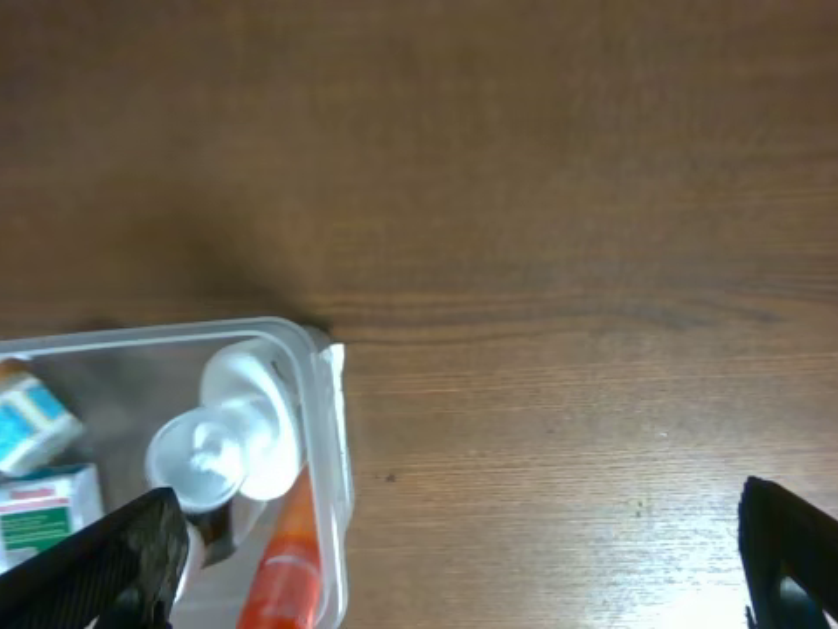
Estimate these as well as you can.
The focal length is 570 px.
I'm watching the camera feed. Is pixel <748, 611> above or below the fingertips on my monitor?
below
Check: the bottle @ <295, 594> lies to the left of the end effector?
yes
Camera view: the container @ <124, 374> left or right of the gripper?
left
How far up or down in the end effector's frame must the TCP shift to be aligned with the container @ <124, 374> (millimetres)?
down: 93
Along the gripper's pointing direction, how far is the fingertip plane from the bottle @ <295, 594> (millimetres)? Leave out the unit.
80
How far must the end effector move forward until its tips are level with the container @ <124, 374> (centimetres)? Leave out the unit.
20.1
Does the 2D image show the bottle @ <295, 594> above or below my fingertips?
below
